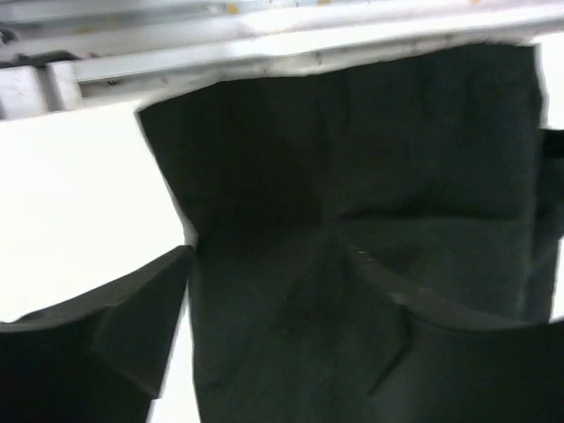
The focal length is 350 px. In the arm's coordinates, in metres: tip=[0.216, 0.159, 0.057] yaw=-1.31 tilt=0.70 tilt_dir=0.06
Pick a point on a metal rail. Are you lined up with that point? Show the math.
Metal rail: at (264, 44)
Going straight down, the gripper lands at: (264, 238)
Error right in the picture ~ 0.006 m
Error up in the picture ~ 0.102 m
Picture right, in the arm's axes = (cos(yaw), sin(yaw)) = (cos(-1.31), sin(-1.31)) = (0.258, -0.966)
Picture up, in the arm's axes = (-sin(yaw), cos(yaw)) = (0.966, 0.258)
Move = error right * picture right + error up * picture up = 0.006 * (0.258, -0.966) + 0.102 * (0.966, 0.258) = (0.100, 0.021) m
New position = tip + move = (0.216, 0.159) + (0.100, 0.021) = (0.316, 0.180) m
Length of the move = sqrt(0.100**2 + 0.021**2) = 0.102 m
Lined up (within 0.02 m)? 0.102 >= 0.02, so no
